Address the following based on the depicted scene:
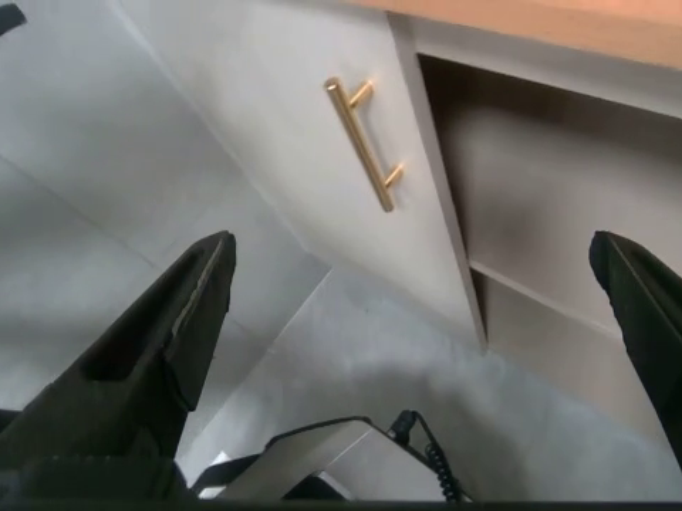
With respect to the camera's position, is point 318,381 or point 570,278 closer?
point 570,278

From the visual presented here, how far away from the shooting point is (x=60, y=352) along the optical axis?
71.4 centimetres

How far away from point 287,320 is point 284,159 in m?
0.52

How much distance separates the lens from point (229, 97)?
21.11 inches

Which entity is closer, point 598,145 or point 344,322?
point 598,145

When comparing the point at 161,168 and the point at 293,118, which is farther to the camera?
the point at 161,168

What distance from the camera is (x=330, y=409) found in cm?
94.4

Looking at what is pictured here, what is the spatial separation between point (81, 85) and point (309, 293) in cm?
60.5

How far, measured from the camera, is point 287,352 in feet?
3.41

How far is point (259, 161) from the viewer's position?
67.2 centimetres

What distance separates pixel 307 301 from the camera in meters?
1.06

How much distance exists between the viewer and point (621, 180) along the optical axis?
1.457 ft

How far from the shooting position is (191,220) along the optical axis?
75.7 cm

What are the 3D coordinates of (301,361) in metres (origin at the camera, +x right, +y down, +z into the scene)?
(-0.083, 0.229, 1.016)

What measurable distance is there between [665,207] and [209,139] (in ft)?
1.97

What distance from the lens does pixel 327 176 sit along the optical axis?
543mm

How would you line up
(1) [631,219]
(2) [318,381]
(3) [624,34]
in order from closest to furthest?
1. (3) [624,34]
2. (1) [631,219]
3. (2) [318,381]

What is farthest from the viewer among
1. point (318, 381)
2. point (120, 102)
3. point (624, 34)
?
point (318, 381)

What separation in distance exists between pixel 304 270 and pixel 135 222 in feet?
1.27

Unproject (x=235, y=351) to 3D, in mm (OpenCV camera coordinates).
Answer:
(-217, 199, 984)

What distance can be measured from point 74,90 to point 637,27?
0.60m

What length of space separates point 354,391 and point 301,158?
55.7cm

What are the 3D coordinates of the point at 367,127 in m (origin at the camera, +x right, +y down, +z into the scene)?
(0.022, -0.103, 0.371)
